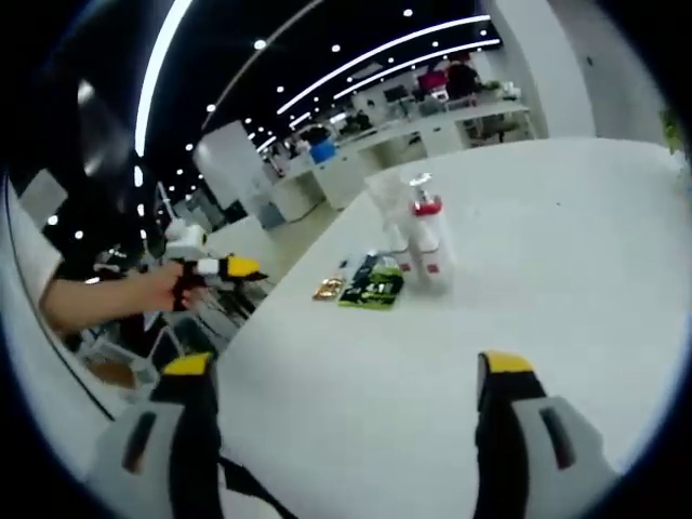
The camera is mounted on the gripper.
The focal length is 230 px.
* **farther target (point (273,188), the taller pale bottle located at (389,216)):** point (273,188)
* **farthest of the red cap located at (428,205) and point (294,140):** point (294,140)
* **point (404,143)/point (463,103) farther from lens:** point (404,143)
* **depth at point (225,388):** 0.34 m
